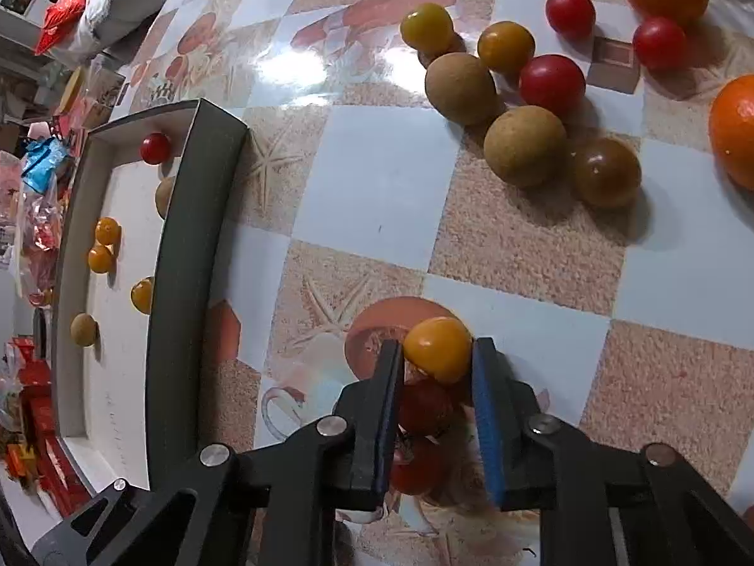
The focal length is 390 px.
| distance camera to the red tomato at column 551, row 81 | 11 cm |
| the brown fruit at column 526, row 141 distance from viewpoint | 11 cm |
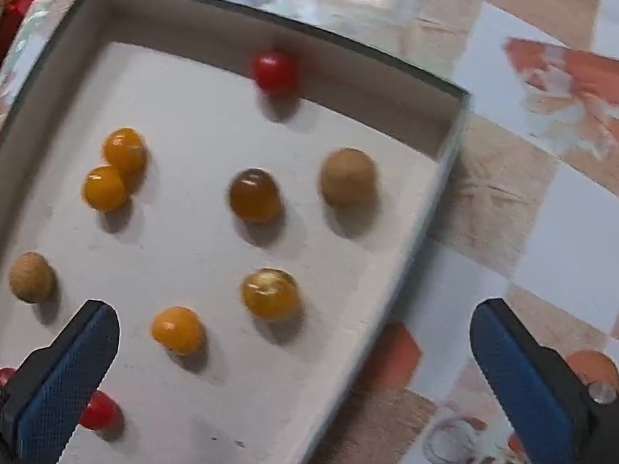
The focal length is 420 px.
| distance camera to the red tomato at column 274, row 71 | 18 cm |
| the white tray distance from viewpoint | 17 cm |
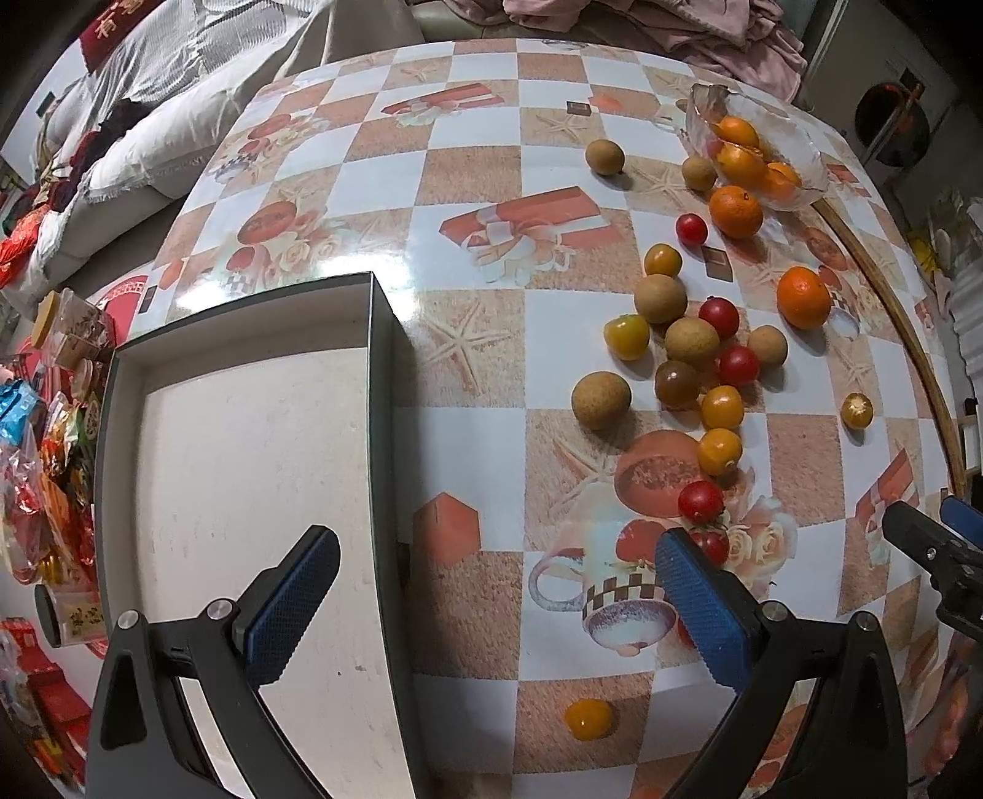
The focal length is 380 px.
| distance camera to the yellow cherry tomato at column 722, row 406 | 15 cm |
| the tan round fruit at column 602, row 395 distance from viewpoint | 15 cm |
